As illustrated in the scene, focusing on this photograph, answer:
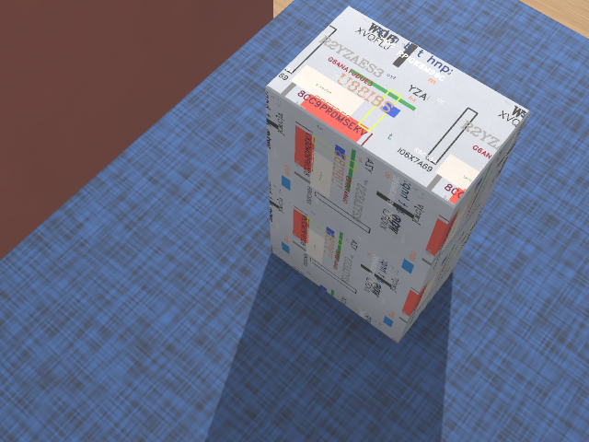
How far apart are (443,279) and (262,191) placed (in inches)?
5.10

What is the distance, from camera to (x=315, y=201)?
0.365 meters

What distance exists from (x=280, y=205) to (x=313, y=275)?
2.46 inches

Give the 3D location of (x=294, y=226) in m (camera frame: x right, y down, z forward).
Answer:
(0.000, 0.003, 0.405)

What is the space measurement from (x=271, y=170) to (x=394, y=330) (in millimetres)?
121

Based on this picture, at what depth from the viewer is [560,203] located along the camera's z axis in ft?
1.567

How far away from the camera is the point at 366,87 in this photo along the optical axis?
316 millimetres

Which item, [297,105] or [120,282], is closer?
[297,105]

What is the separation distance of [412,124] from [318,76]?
4.6 centimetres

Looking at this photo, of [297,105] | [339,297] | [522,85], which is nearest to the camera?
[297,105]

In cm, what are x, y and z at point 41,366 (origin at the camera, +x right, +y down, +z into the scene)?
(-14.5, 8.4, 42.2)

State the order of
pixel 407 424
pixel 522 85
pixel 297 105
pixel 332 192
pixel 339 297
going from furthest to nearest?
pixel 522 85 → pixel 339 297 → pixel 407 424 → pixel 332 192 → pixel 297 105

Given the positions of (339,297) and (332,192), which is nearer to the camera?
(332,192)

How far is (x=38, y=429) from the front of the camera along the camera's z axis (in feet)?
1.328

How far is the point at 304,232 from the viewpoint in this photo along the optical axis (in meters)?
0.402

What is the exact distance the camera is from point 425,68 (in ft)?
1.053

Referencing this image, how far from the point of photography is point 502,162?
33.6 centimetres

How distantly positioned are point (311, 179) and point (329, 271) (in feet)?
0.277

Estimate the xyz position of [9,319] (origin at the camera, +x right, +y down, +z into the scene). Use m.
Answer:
(-0.169, 0.059, 0.435)

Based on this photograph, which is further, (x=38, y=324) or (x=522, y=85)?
(x=522, y=85)

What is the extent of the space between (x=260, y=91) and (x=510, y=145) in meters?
0.238

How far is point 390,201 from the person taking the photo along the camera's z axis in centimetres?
31.7

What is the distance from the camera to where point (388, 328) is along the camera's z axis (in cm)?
42.3
